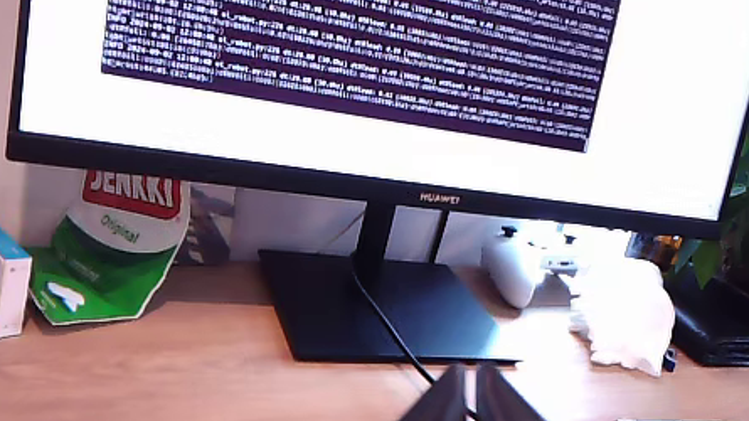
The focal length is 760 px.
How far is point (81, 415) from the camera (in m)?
0.420
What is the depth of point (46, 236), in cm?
60.4
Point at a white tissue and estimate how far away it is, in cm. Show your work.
Location: (621, 310)
Edges: (573, 302), (674, 323)
Size in pixels = sqrt((674 - 573)^2 + (323 - 302)^2) = 103 px
Real size: about 9.0 cm
Distance = focal length * real size / size in pixels = 760 * 9.0 / 103 = 66.4 cm
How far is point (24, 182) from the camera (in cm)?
58.3
